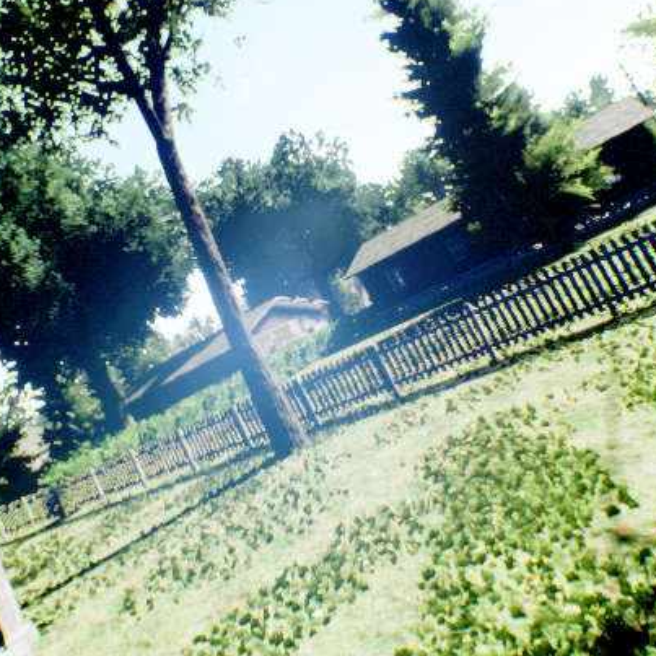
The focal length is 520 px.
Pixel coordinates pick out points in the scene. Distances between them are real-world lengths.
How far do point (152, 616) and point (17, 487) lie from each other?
47.4 meters

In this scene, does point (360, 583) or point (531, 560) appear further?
point (360, 583)

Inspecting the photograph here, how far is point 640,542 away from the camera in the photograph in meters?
4.21

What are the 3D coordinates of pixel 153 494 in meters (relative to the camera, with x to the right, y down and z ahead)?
(-5.37, 4.99, 16.27)

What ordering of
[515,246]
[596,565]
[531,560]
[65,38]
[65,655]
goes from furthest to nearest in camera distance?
[515,246], [65,38], [65,655], [531,560], [596,565]

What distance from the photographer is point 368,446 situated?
33.1 feet

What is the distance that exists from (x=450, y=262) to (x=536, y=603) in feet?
113

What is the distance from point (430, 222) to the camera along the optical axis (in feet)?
124

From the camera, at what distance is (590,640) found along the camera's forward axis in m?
3.58

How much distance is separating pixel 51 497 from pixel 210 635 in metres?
18.3

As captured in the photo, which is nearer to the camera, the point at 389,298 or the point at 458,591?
the point at 458,591

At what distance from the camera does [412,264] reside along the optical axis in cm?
3820

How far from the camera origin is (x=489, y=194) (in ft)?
105

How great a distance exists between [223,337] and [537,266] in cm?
2482

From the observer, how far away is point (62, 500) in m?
20.3

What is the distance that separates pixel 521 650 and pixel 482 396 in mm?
6311

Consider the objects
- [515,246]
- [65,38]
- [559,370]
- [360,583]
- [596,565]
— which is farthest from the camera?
[515,246]

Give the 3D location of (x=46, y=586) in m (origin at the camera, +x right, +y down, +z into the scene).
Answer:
(-5.93, 5.35, 11.20)

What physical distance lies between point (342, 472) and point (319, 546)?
8.24 feet

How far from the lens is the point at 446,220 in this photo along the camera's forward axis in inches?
1413

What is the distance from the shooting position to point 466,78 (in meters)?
29.4

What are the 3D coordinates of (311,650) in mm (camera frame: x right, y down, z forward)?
(-164, 2715, 4818)

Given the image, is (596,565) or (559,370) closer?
(596,565)
